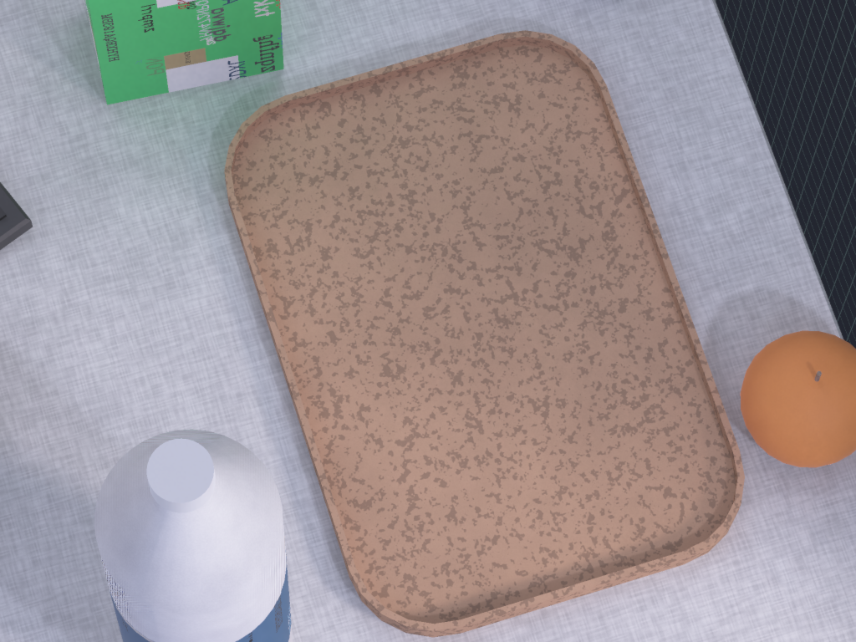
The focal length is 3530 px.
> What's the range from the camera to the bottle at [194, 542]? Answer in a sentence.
The bottle at [194, 542] appears at a camera distance of 1.60 metres.
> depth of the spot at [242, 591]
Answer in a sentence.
Measured from the camera, the spot at [242, 591] is 1.63 metres away.
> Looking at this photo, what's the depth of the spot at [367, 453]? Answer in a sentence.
The estimated depth of the spot at [367, 453] from the camera is 1.90 metres.
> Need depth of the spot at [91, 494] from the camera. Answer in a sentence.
The camera sees the spot at [91, 494] at a depth of 1.89 metres.
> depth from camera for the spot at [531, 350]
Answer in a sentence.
In camera coordinates, the spot at [531, 350] has a depth of 1.92 metres.
